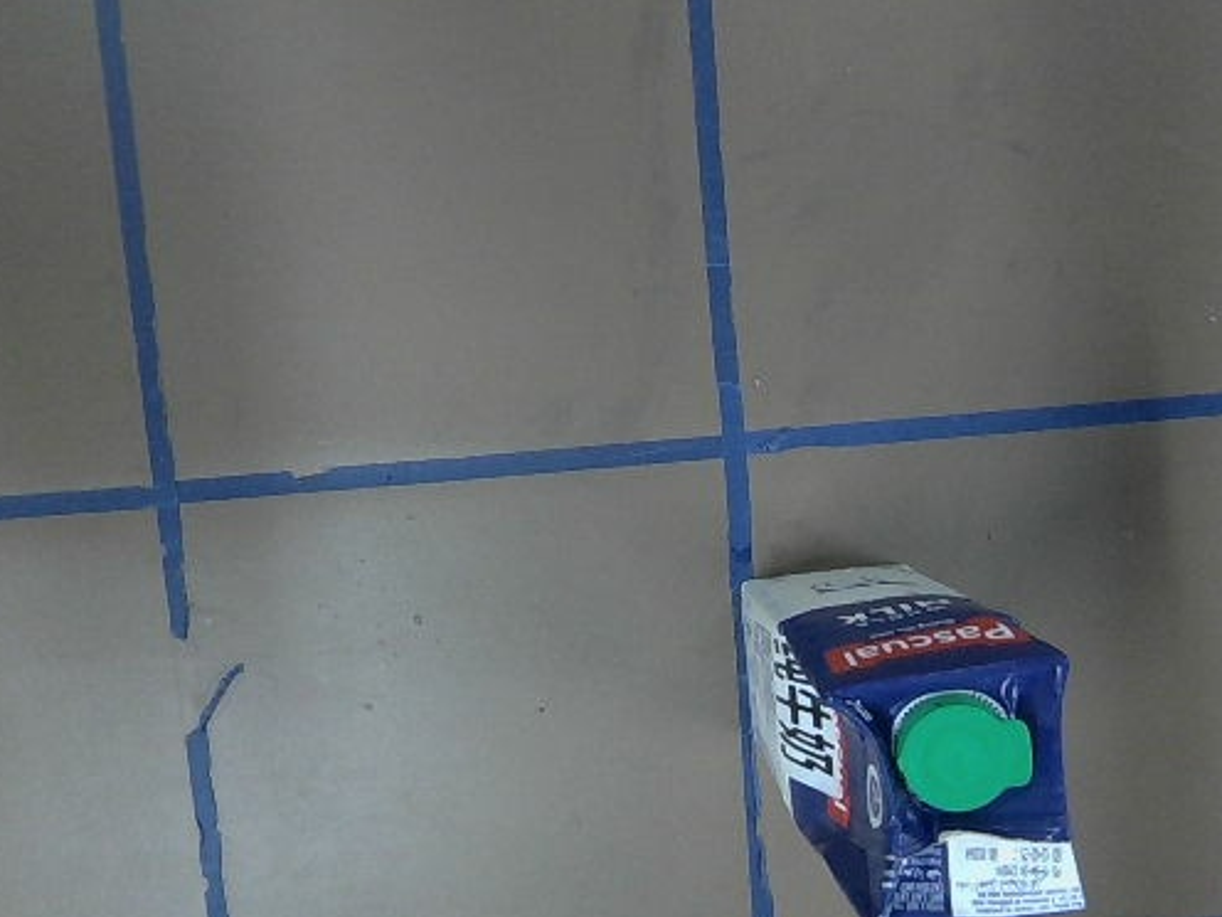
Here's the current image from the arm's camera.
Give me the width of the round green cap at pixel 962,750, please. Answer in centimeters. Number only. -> 4
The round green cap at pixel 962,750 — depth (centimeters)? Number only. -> 31
